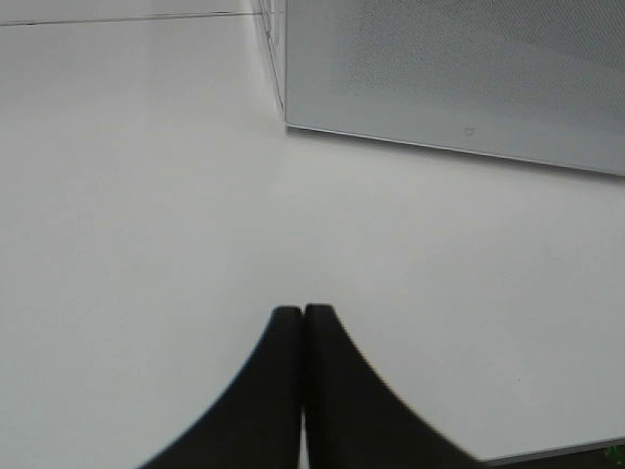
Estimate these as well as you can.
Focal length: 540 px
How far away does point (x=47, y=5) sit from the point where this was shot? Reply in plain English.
The z-distance from the camera to point (x=47, y=5) is 67.3 centimeters.

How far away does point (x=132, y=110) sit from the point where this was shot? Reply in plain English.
The z-distance from the camera to point (x=132, y=110) is 55.5 centimeters.

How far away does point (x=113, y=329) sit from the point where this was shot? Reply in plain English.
The z-distance from the camera to point (x=113, y=329) is 40.1 centimeters.

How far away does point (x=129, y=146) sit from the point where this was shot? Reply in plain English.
The z-distance from the camera to point (x=129, y=146) is 52.2 centimeters.

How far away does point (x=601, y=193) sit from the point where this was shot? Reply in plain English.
The z-distance from the camera to point (x=601, y=193) is 50.6 centimeters.

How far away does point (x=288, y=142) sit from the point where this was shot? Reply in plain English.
The z-distance from the camera to point (x=288, y=142) is 53.4 centimeters.

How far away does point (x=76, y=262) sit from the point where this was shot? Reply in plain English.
Along the camera's viewing axis, point (x=76, y=262) is 43.6 centimeters out.

